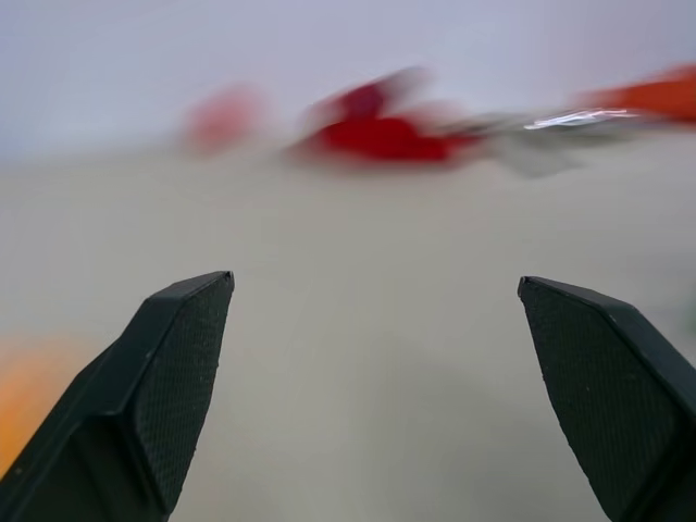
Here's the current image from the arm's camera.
* **the spot at (88,377) depth from viewpoint:** 6.1 centimetres
* **the spot at (225,309) z-depth:** 9.9 centimetres
* **the spot at (606,432) depth value:** 6.9 centimetres
* **the spot at (197,373) z distance from camera:** 7.9 centimetres
* **closer to viewer the spot at (624,353) vs the spot at (543,353):** the spot at (624,353)
* **straight-line distance the spot at (197,373) to the spot at (606,432):** 7.1 centimetres
* **depth to the spot at (195,423):** 7.8 centimetres
